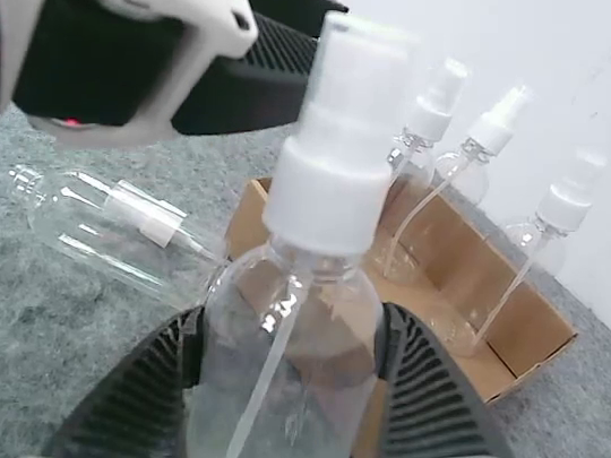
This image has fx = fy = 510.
### How far is the bottle at <287, 361> from where the picture was taken?
4.4 in.

### What distance separates the point at <404, 388> from the camera?
3.9 in.

### Is the point at <480, 416> less than 8 in away from where the picture was taken?
Yep.

### how far away is the point at <567, 36> from the camera in this shot
16.9 in.

### I'd like the distance from the camera to the point at <602, 216>.
17.1 in.

### Is it the point at <603, 319> or the point at <118, 420> that's farther from the camera?
The point at <603, 319>.

